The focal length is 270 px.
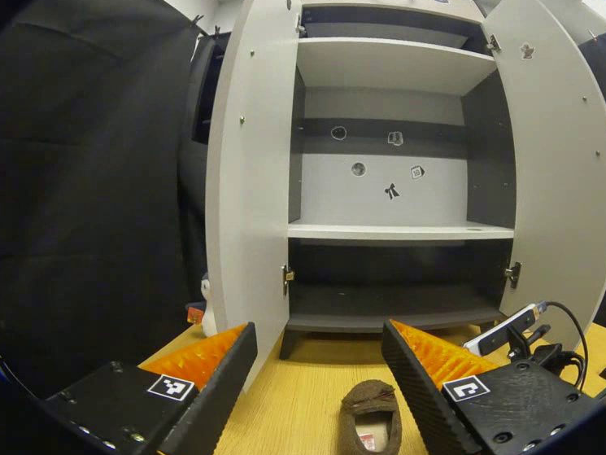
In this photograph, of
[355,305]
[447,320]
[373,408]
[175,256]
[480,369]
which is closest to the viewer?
[480,369]

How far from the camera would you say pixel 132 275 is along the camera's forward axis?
698mm

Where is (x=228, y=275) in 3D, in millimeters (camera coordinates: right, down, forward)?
(-67, 49, 221)

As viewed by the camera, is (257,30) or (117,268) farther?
(117,268)

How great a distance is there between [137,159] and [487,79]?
1.043 m

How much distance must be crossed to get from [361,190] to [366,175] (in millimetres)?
50

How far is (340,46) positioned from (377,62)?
0.382 ft

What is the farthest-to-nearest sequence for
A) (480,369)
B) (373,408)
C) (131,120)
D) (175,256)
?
(175,256) > (131,120) > (373,408) > (480,369)

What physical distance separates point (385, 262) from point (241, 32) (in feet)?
2.042

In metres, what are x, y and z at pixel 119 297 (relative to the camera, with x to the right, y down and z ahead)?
(-0.589, 0.259, 0.646)

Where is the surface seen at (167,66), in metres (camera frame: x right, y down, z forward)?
(-0.536, -0.669, 0.702)

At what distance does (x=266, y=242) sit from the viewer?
323mm

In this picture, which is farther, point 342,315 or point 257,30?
point 342,315

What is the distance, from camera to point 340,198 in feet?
2.399

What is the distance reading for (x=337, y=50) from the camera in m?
0.452

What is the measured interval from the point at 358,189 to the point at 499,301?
499mm

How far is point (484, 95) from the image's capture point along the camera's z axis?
0.458 meters

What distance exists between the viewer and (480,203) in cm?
56.1

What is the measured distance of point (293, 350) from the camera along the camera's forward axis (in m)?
0.478

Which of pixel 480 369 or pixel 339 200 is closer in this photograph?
pixel 480 369

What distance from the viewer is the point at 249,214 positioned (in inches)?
10.56

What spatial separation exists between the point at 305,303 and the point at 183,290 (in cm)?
60.2

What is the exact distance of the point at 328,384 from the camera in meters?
0.366
